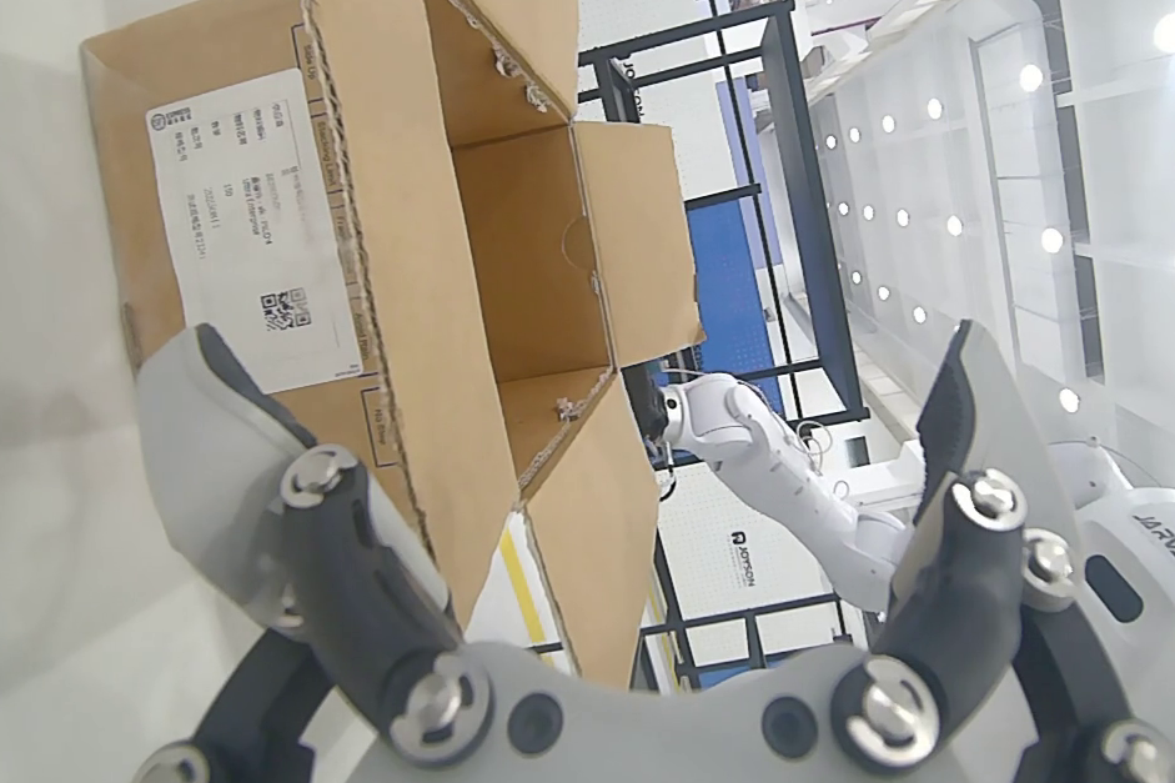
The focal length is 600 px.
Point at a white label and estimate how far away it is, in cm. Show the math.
Location: (237, 170)
Edge pixels: (220, 88), (283, 390)
Apparent span = √((283 − 220)² + (390 − 88)²) = 309 px
Physical span ≈ 12.8 cm
Distance = focal length × physical span / apparent span = 600 × 12.8 / 309 = 24.9 cm
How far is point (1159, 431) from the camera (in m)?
4.503
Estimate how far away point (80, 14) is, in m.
0.245
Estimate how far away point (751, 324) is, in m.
3.349
